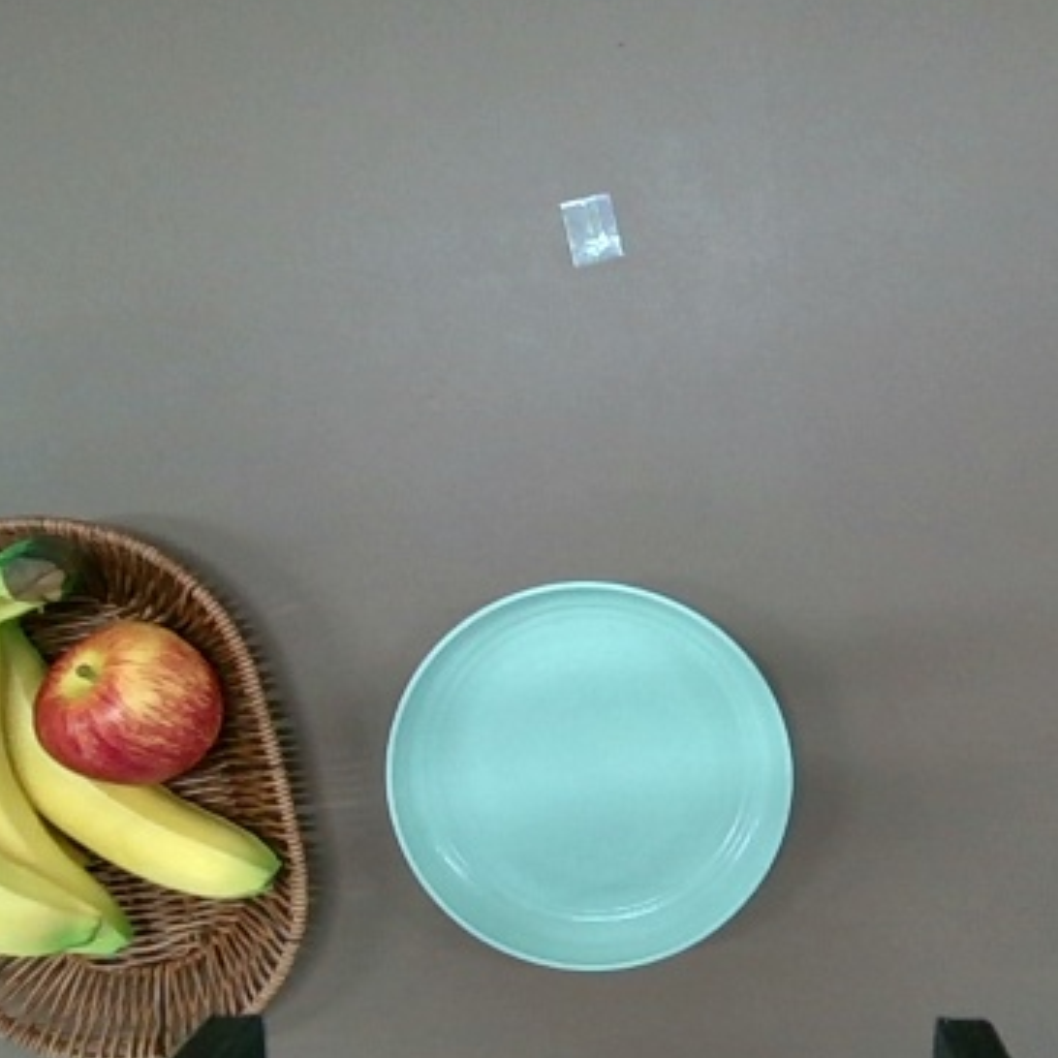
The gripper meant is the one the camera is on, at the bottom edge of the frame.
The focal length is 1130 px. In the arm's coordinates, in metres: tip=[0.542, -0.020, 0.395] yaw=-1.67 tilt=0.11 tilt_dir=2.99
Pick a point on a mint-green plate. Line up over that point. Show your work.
Mint-green plate: at (591, 765)
Where the gripper would land: (657, 594)
Error right in the picture ~ -0.035 m
Error up in the picture ~ -0.091 m
Picture right, in the arm's axes = (cos(yaw), sin(yaw)) = (cos(-1.67), sin(-1.67)) = (-0.099, -0.995)
Picture up, in the arm's axes = (-sin(yaw), cos(yaw)) = (0.995, -0.099)
Move = error right * picture right + error up * picture up = -0.035 * (-0.099, -0.995) + (-0.091) * (0.995, -0.099) = (-0.087, 0.044) m
Target = tip + move = (0.542, -0.020) + (-0.087, 0.044) = (0.455, 0.024) m
Length of the move = sqrt((-0.087)**2 + 0.044**2) = 0.097 m
Lined up to begin with (within 0.02 m)? 0.097 >= 0.02, so no
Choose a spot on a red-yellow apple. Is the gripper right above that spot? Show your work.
Red-yellow apple: at (132, 707)
Where the gripper would land: (657, 594)
Error right in the picture ~ -0.233 m
Error up in the picture ~ -0.039 m
Picture right, in the arm's axes = (cos(yaw), sin(yaw)) = (cos(-1.67), sin(-1.67)) = (-0.099, -0.995)
Picture up, in the arm's axes = (-sin(yaw), cos(yaw)) = (0.995, -0.099)
Move = error right * picture right + error up * picture up = -0.233 * (-0.099, -0.995) + (-0.039) * (0.995, -0.099) = (-0.016, 0.236) m
Target = tip + move = (0.542, -0.020) + (-0.016, 0.236) = (0.526, 0.216) m
Length of the move = sqrt((-0.016)**2 + 0.236**2) = 0.237 m
Lined up (within 0.02 m)? 0.237 >= 0.02, so no
